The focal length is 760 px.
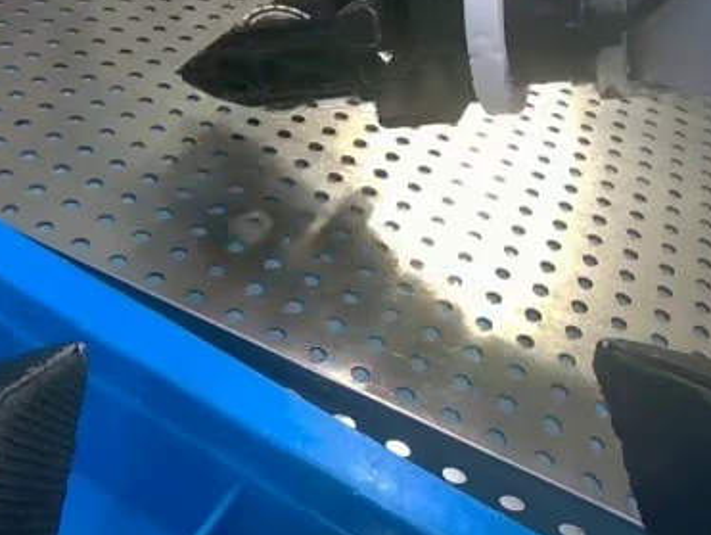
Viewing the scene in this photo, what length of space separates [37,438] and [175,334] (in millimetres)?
84

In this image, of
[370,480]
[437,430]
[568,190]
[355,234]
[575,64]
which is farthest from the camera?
[568,190]

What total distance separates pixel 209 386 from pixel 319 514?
0.036 metres

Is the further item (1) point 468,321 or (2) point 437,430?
(1) point 468,321

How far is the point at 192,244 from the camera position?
0.269 metres

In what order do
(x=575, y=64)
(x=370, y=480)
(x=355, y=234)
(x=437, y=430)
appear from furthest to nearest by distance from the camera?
(x=355, y=234) → (x=575, y=64) → (x=437, y=430) → (x=370, y=480)

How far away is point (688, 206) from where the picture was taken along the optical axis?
366 millimetres

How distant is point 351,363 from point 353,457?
0.295 feet

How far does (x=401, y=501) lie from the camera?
0.151 meters

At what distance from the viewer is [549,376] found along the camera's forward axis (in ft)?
0.858

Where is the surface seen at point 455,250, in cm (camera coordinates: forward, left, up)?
(30.0, -3.8, 0.6)

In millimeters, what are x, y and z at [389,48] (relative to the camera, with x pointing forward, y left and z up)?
(276, -12, 78)

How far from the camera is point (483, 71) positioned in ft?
0.850

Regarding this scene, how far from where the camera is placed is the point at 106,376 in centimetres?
16.5

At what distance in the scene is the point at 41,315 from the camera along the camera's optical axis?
16.7 cm

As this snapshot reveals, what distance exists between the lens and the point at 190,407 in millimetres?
157

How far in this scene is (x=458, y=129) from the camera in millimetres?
370

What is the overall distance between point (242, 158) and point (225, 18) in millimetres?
128

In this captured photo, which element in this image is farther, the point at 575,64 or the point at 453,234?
the point at 453,234

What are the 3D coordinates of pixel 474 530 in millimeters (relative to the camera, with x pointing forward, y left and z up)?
(151, -23, -52)

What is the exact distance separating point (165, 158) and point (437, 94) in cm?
11.2

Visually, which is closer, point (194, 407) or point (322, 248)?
point (194, 407)

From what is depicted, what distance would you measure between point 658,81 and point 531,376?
103 millimetres
